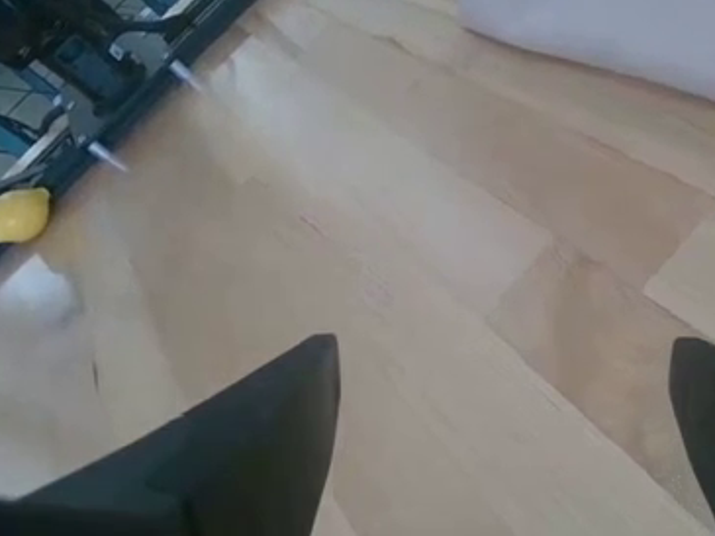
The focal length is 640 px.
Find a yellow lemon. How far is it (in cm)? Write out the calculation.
Pixel: (16, 218)
Edge pixels: (18, 190), (18, 241)
Span in the image = 241 - 190 = 51 px
Real span: about 4.6 cm
Distance = focal length * real span / span in the image = 640 * 4.6 / 51 = 57.7 cm
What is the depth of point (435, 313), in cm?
28.4
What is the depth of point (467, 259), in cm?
29.2
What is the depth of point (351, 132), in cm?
40.4
